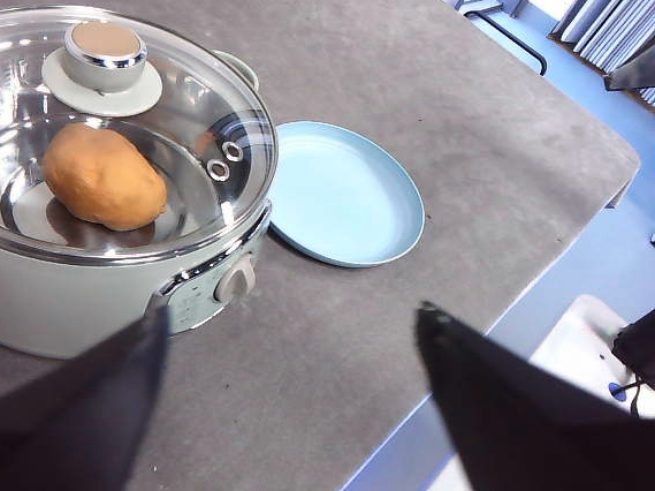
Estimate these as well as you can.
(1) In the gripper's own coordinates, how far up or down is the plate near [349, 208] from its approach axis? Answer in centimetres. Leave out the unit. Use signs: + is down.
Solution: 11.8
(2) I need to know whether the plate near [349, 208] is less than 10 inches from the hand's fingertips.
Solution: No.
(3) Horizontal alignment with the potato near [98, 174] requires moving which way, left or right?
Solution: left
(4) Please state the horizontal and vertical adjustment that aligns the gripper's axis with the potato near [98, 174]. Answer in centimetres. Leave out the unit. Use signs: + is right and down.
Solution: -13.4, 2.7
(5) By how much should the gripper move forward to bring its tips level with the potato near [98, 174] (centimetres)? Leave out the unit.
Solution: 22.9
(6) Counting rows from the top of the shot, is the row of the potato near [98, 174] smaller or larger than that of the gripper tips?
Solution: Smaller.
